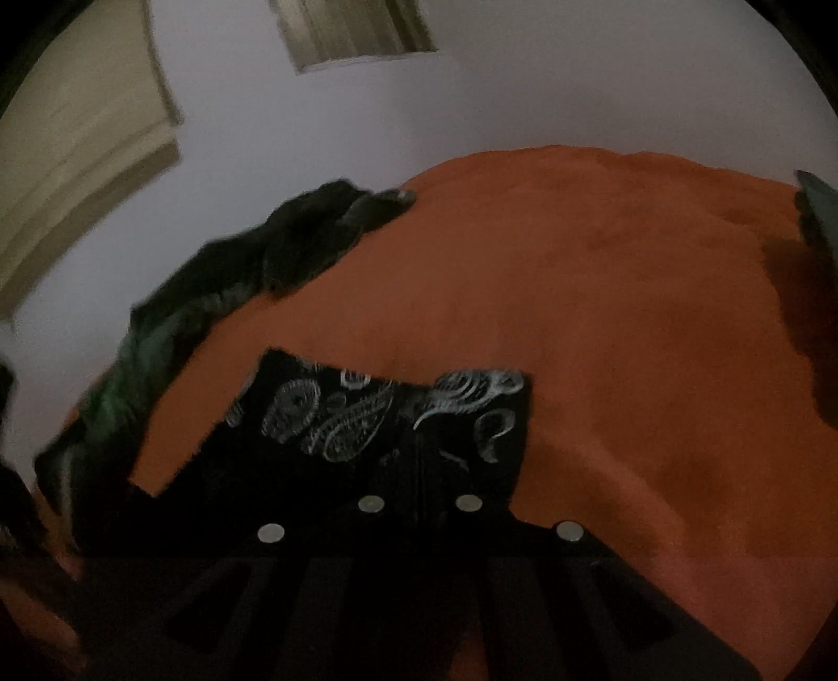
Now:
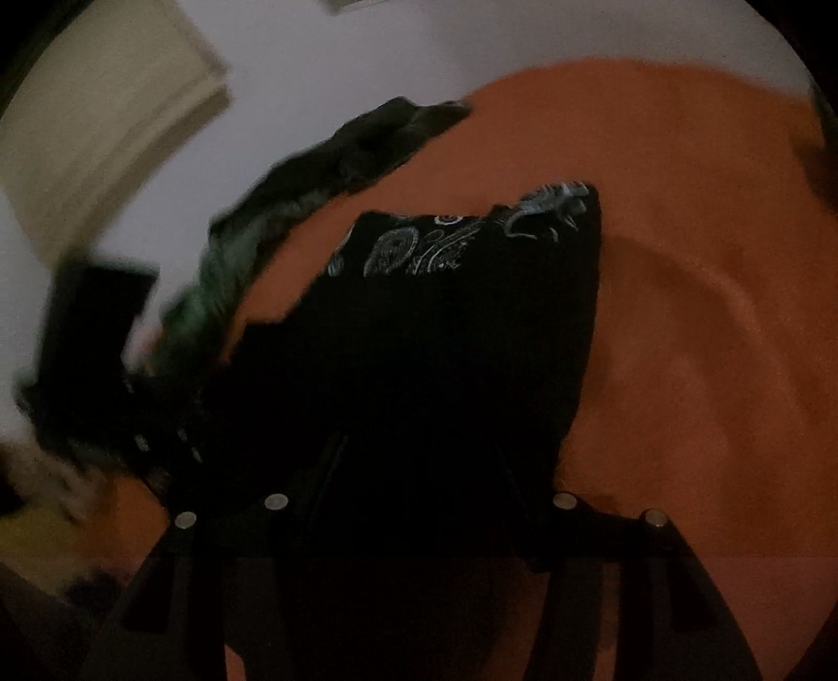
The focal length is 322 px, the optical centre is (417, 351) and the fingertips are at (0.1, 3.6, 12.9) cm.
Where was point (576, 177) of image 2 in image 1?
[508, 346]
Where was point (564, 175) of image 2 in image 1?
[496, 332]
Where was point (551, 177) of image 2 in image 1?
[481, 333]
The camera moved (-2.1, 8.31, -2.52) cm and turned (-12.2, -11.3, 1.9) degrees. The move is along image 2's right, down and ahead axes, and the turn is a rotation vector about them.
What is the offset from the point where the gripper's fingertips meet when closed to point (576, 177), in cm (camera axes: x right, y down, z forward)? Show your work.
Match in image 1: (508, 346)
Lens distortion: too large to triangulate
Estimated depth ≈ 21.0 cm
Right of the camera ≈ 13.0 cm
Down from the camera ≈ -14.1 cm
From the fingertips = (right, down, depth) − fingertips = (13.0, -14.1, 21.0) − (0.1, 3.6, 12.9) = (12.9, -17.7, 8.1) cm
Between the fingers? no
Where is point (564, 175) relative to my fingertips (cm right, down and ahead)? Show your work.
Match in image 1: (496, 332)
Lens distortion: too large to triangulate
Estimated depth ≈ 21.8 cm
Right of the camera ≈ 12.3 cm
Down from the camera ≈ -14.7 cm
From the fingertips = (right, down, depth) − fingertips = (12.3, -14.7, 21.8) − (0.1, 3.6, 12.9) = (12.2, -18.3, 8.9) cm
Between the fingers? no
